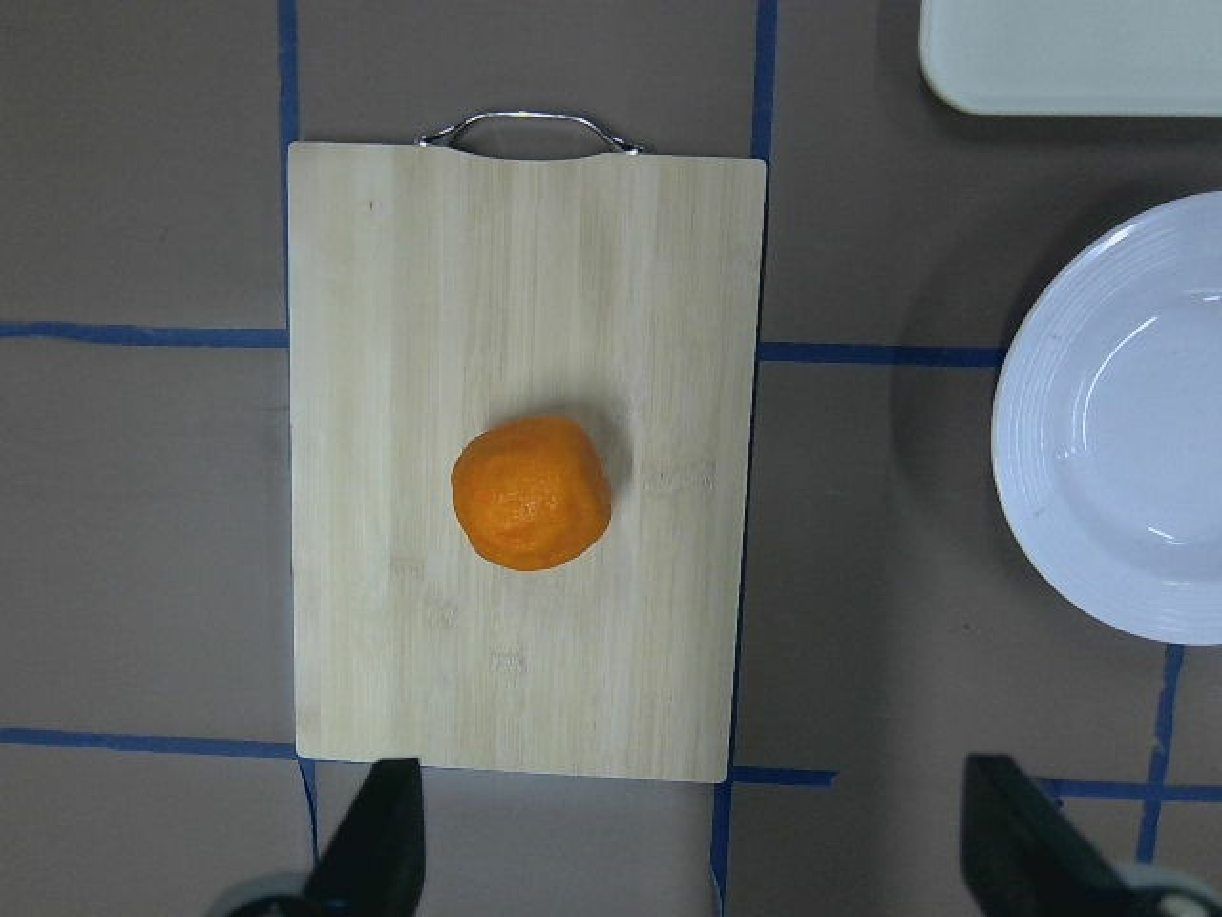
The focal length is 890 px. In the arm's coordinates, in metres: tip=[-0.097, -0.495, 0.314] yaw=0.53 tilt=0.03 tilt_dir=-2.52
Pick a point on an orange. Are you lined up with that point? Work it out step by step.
Orange: pixel (531, 495)
Where the gripper would land: (664, 500)
Error right in the image ≈ -0.061 m
Error up in the image ≈ 0.015 m
Image right, in the arm's axes = (cos(yaw), sin(yaw)) = (cos(0.53), sin(0.53)) = (0.863, 0.506)
Image up, in the arm's axes = (-sin(yaw), cos(yaw)) = (-0.506, 0.863)
Move = error right × image right + error up × image up = -0.061 × (0.863, 0.506) + 0.015 × (-0.506, 0.863) = (-0.060, -0.018) m
Goal = tip + move = (-0.097, -0.495) + (-0.060, -0.018) = (-0.157, -0.513) m
Length of the move = √((-0.060)² + (-0.018)²) = 0.063 m
Lined up (within 0.02 m)? 0.063 ≥ 0.02, so no
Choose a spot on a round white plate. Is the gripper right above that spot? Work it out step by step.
Round white plate: pixel (1110, 390)
Where the gripper would land: (664, 500)
Error right in the image ≈ 0.229 m
Error up in the image ≈ 0.053 m
Image right, in the arm's axes = (cos(yaw), sin(yaw)) = (cos(0.53), sin(0.53)) = (0.863, 0.506)
Image up, in the arm's axes = (-sin(yaw), cos(yaw)) = (-0.506, 0.863)
Move = error right × image right + error up × image up = 0.229 × (0.863, 0.506) + 0.053 × (-0.506, 0.863) = (0.171, 0.162) m
Goal = tip + move = (-0.097, -0.495) + (0.171, 0.162) = (0.074, -0.333) m
Length of the move = √(0.171² + 0.162²) = 0.236 m
Lined up (within 0.02 m)? 0.236 ≥ 0.02, so no
